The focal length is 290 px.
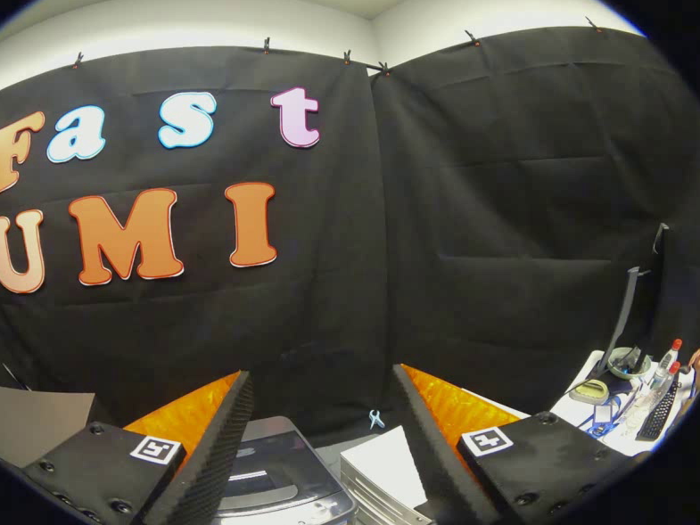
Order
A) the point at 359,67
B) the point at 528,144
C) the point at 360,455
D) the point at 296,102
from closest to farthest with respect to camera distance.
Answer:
the point at 360,455
the point at 528,144
the point at 296,102
the point at 359,67

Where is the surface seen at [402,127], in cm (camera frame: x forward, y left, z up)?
(107.1, -23.0, 63.4)

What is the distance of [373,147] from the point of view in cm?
113.8

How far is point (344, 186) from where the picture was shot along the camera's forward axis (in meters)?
1.103

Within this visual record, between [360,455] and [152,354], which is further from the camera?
[152,354]

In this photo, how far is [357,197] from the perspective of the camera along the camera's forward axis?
113.5 centimetres

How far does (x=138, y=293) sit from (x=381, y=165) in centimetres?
109.4

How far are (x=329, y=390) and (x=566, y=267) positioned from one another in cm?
112.6

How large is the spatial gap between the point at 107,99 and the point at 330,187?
0.970m

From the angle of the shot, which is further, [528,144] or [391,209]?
[391,209]

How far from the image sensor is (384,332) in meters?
1.308

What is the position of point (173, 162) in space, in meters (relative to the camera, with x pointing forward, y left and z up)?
(0.783, 0.573, 0.381)

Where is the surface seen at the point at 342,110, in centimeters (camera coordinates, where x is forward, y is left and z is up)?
(105.4, 1.3, 71.4)

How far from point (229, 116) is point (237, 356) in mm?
1013

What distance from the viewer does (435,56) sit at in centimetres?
85.6

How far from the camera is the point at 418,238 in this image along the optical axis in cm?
111.9

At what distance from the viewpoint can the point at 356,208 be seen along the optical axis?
1.140m

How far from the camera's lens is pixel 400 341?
1.262 metres

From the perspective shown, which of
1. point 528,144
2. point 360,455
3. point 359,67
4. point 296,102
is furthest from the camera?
point 359,67

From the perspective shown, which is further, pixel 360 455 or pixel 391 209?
pixel 391 209

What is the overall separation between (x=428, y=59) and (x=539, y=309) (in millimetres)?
1172

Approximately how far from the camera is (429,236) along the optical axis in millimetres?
1087

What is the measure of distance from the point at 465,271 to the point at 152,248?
109.0 centimetres
